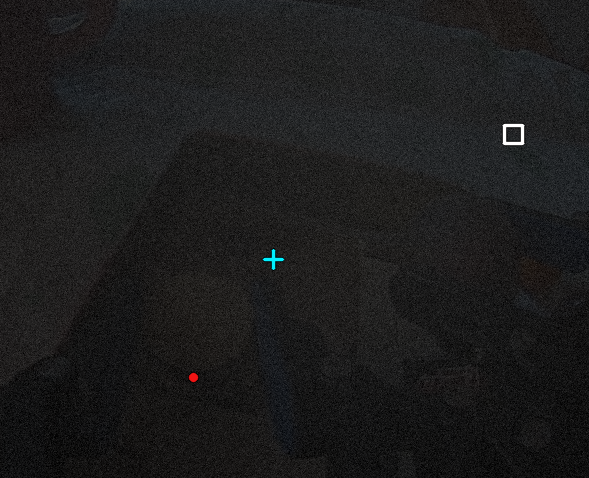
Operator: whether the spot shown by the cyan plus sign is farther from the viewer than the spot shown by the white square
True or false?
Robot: false
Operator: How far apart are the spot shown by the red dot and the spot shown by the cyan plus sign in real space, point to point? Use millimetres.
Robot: 100
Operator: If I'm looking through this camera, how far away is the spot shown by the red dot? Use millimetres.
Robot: 107
